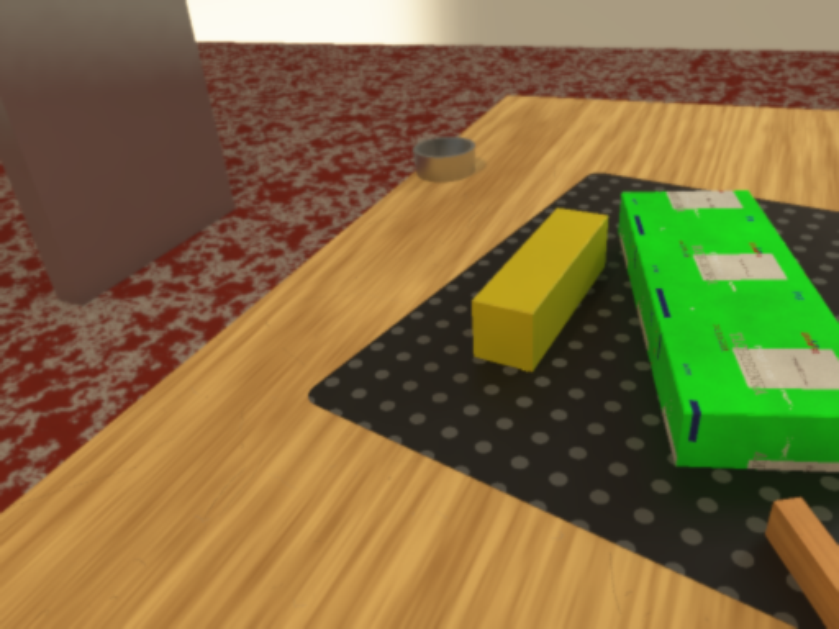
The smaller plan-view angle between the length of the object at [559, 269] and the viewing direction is 33 deg.
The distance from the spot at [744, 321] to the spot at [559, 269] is 10.2 cm.
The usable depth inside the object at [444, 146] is 2.1 cm.
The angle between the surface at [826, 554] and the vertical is 90 deg.
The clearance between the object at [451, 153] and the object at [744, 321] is 16.9 cm.
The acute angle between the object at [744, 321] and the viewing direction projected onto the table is 10 deg.
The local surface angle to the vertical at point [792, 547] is 0 deg.
